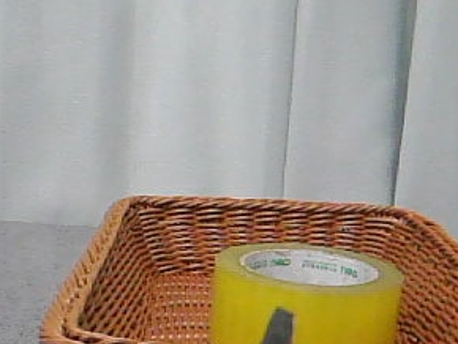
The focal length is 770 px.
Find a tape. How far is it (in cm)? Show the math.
Pixel: (341, 294)
Edge pixels: (214, 293), (398, 305)
Apparent span = sqrt((398 - 214)^2 + (305 - 293)^2) = 184 px
True span: about 10.3 cm
Depth = focal length * true span / apparent span = 770 * 10.3 / 184 = 43.1 cm
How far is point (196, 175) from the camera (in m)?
0.79
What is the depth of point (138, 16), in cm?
74.7
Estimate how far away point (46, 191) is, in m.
0.78
